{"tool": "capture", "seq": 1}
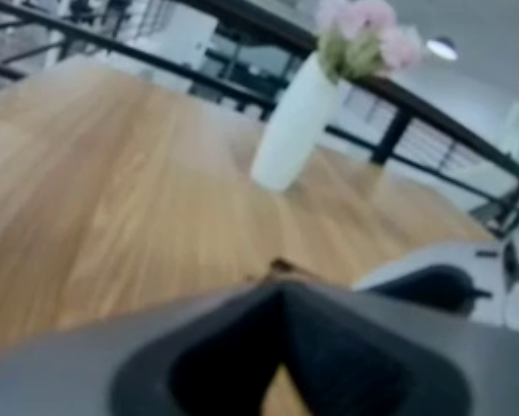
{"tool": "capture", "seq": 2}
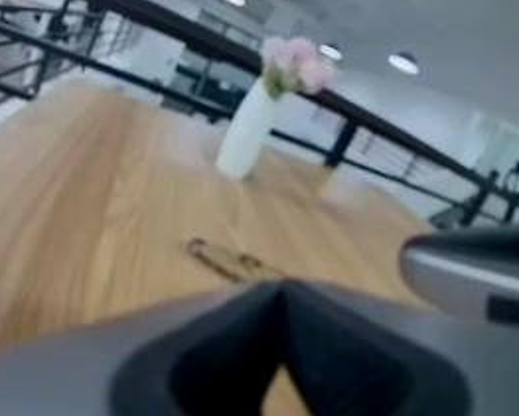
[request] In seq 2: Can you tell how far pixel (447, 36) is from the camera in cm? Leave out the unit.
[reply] 430.5
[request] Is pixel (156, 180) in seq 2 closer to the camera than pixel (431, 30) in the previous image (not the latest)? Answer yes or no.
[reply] Yes.
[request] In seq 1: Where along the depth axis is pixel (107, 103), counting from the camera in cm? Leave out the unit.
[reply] 42.0
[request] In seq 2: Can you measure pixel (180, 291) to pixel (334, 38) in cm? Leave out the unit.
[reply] 693.3
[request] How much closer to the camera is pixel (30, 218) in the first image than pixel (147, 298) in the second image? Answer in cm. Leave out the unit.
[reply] 5.7
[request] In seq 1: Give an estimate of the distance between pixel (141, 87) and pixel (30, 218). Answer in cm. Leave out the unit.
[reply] 42.1
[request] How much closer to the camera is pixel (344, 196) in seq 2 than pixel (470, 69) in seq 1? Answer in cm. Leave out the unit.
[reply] 421.6
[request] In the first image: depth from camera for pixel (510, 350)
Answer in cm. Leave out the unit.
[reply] 5.0
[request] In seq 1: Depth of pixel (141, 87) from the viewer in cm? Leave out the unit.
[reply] 54.2
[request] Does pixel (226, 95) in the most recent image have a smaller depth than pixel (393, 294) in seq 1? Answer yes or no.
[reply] No.
